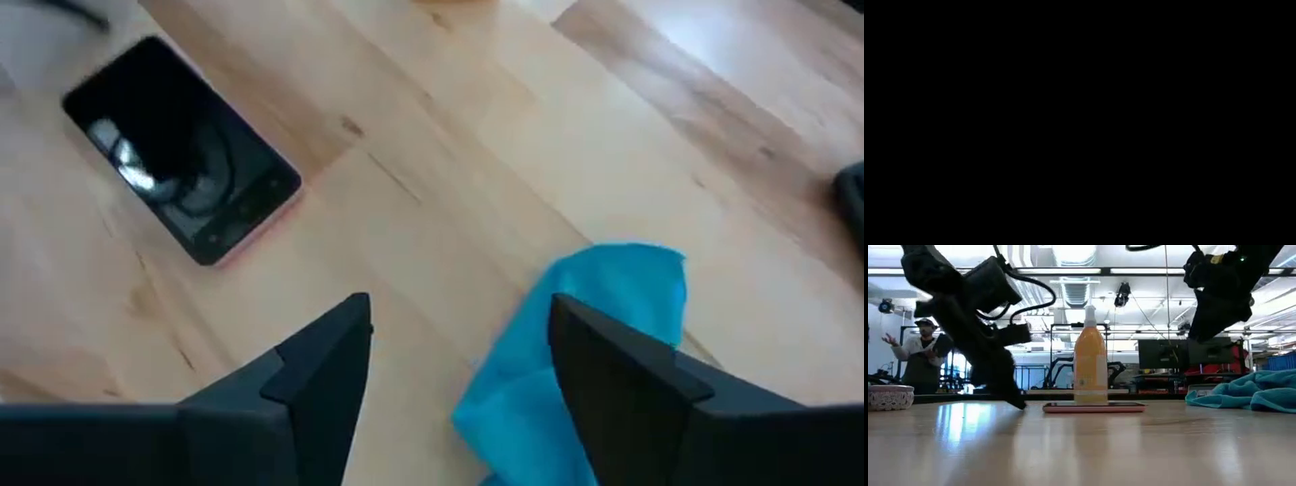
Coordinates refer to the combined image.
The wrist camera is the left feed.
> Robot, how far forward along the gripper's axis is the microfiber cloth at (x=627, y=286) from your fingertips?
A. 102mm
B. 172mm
A
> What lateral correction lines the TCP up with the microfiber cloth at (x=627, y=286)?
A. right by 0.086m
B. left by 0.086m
A
